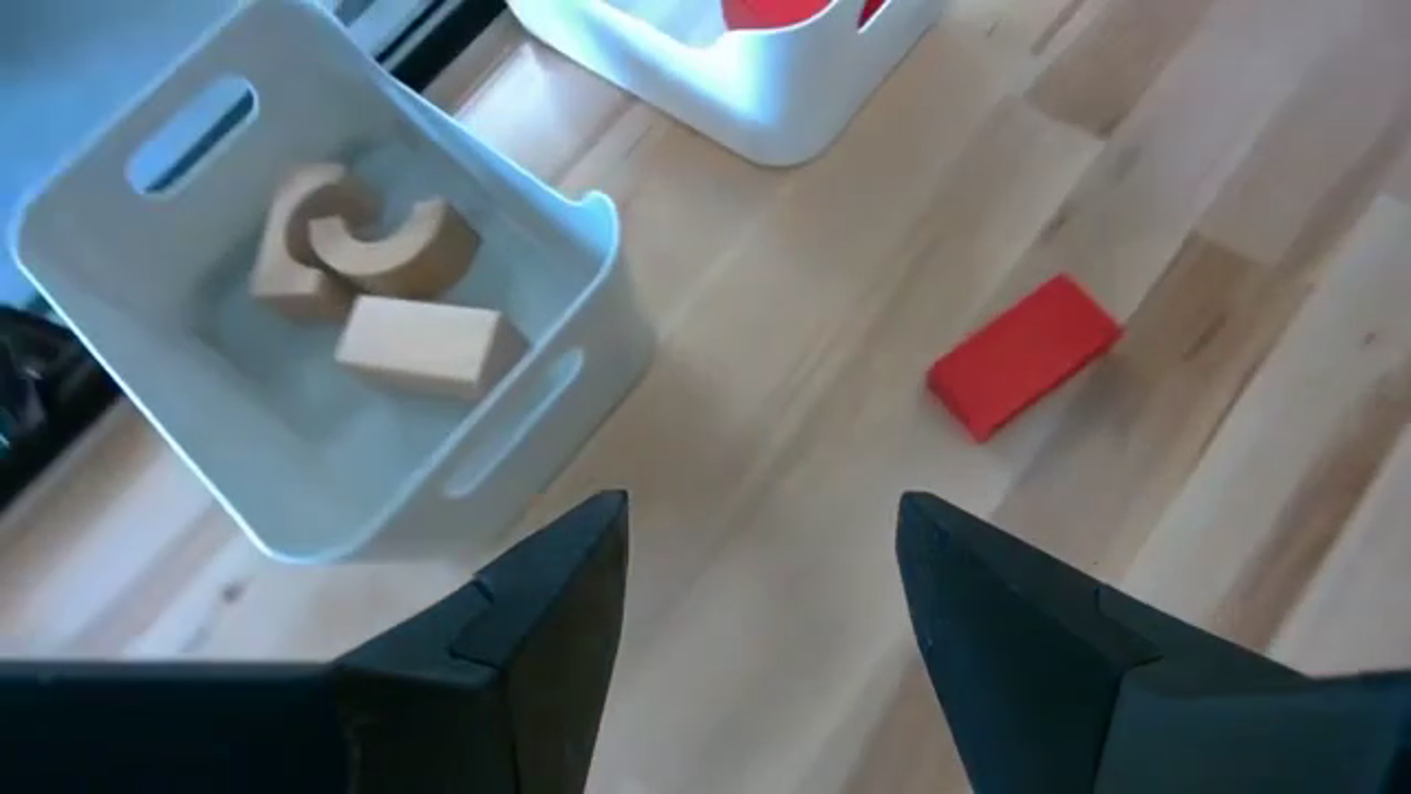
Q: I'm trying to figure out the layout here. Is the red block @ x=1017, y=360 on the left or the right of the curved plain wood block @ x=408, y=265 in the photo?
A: right
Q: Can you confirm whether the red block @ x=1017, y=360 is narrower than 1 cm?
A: No.
